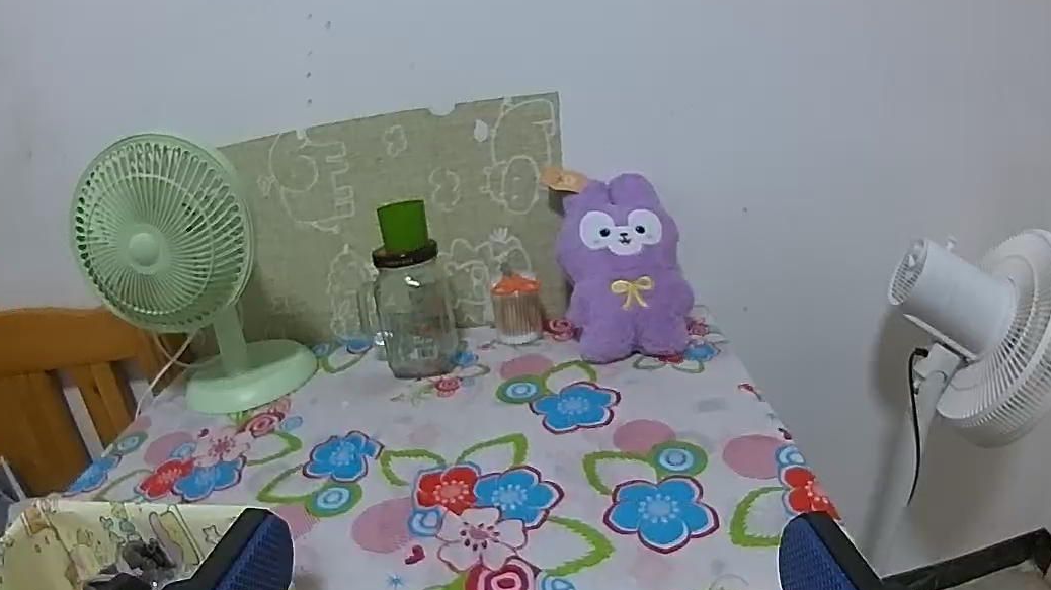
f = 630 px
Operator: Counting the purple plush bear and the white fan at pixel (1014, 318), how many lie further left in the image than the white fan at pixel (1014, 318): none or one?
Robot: One.
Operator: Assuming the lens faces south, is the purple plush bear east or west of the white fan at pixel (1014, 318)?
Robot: East.
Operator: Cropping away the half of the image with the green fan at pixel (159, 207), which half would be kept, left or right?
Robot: Right.
